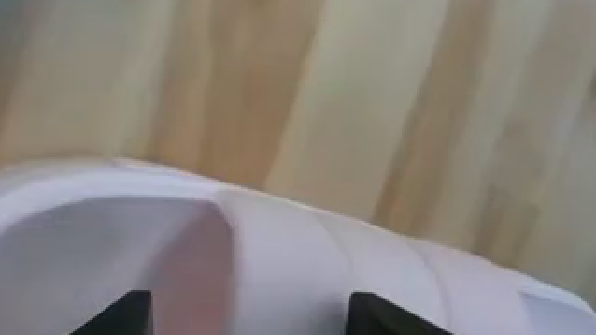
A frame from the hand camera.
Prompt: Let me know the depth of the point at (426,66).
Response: 19.7 cm

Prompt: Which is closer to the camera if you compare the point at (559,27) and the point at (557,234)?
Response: the point at (559,27)

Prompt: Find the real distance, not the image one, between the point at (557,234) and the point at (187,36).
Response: 20.5 cm

